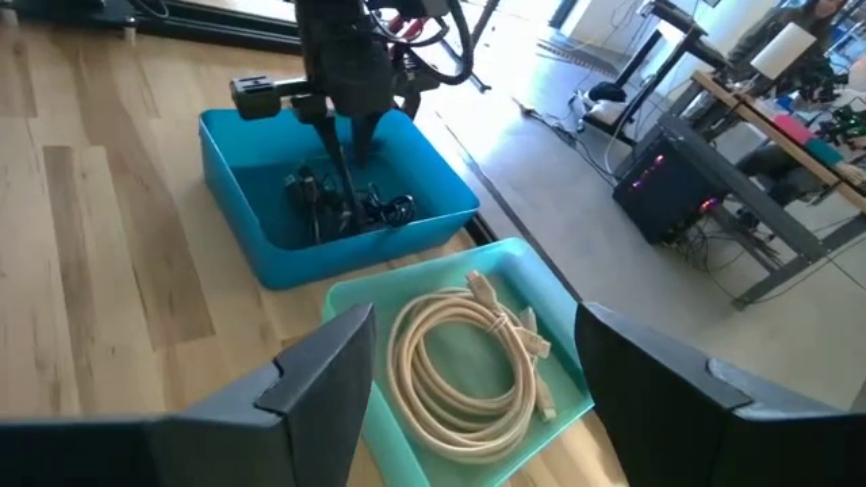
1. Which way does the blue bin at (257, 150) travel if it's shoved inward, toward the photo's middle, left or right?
Right
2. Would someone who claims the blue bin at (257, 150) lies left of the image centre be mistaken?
No
